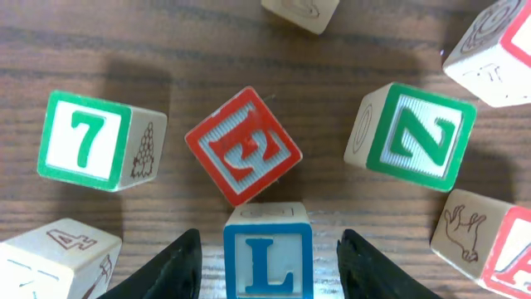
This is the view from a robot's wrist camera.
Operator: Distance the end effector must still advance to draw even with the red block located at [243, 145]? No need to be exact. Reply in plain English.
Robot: About 1 cm, forward only.
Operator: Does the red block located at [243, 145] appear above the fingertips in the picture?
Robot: Yes.
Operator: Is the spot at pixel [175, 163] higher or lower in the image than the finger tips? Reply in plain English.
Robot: In the image, the spot at pixel [175, 163] appears higher than the finger tips.
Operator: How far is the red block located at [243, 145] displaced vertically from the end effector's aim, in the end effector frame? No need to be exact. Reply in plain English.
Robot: You need 3 cm up.
